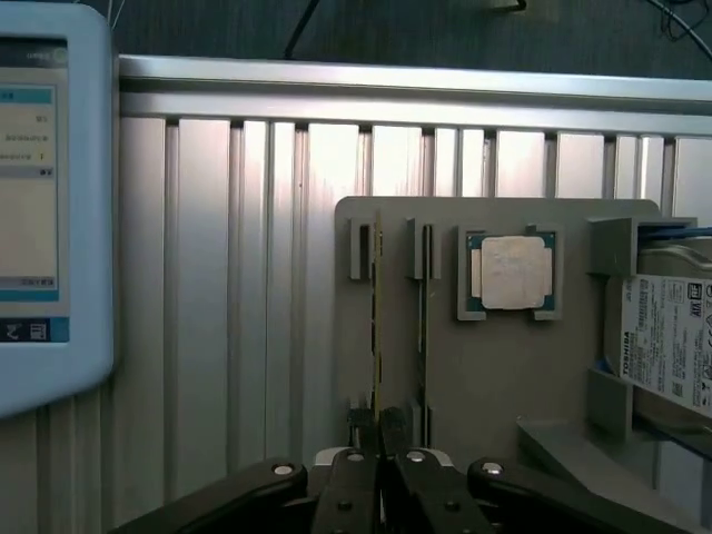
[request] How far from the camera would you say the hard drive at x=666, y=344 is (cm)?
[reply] 21.8 cm
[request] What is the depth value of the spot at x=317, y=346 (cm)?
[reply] 27.6 cm
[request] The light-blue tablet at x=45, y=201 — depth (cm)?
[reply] 23.6 cm
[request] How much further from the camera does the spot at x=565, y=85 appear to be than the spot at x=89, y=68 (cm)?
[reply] 4.6 cm
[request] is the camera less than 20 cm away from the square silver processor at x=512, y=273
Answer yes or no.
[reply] no
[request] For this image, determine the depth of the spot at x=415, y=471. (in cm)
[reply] 10.0 cm
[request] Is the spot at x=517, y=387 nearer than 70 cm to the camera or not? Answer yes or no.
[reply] yes
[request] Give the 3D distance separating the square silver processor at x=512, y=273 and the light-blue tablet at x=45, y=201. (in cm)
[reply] 26.7 cm
